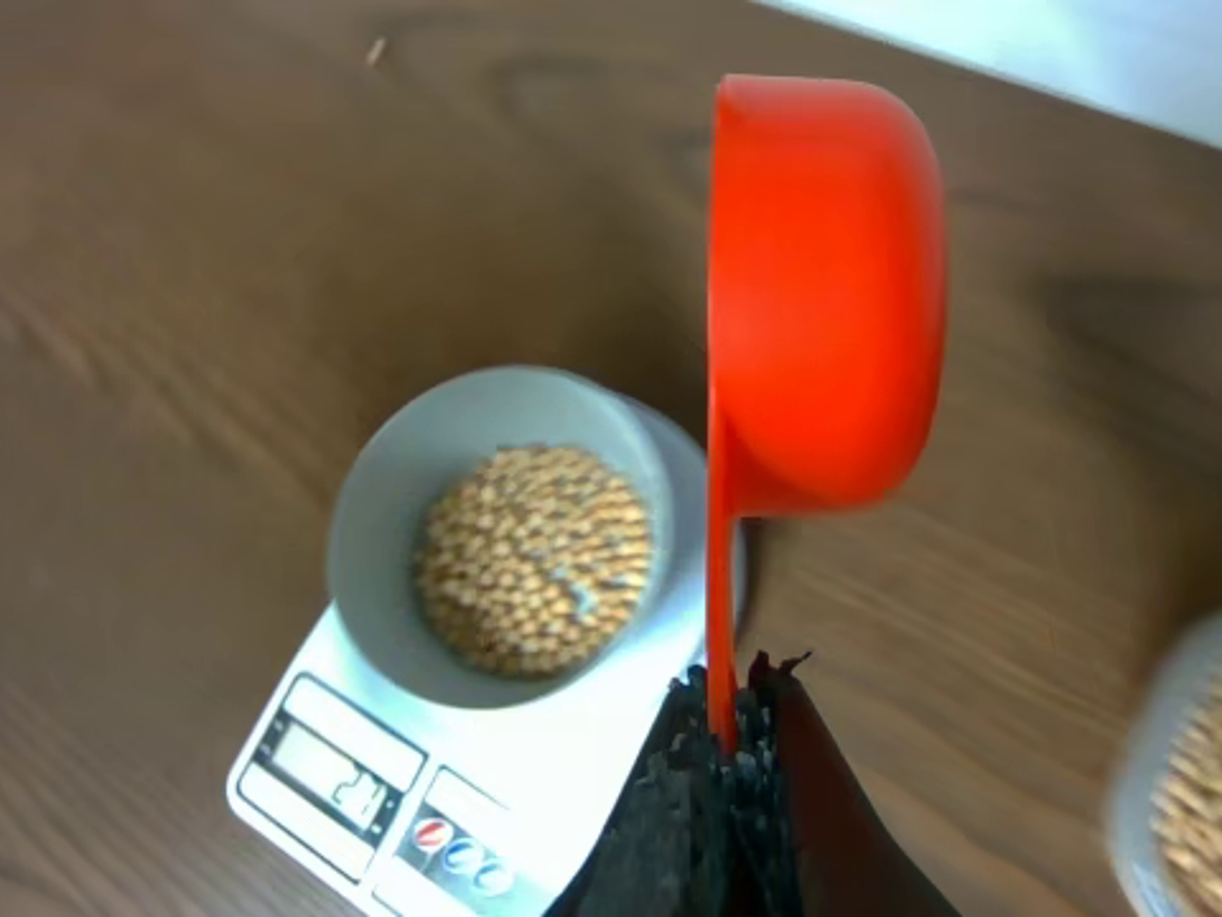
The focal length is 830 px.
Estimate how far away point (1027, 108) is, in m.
0.405
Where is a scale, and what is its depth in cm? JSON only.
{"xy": [434, 803], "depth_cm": 31.5}
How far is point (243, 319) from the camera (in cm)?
42.1
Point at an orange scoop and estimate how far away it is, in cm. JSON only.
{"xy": [826, 189], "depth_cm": 10.0}
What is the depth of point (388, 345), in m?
0.406
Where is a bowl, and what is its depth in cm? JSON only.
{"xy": [507, 406], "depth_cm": 30.8}
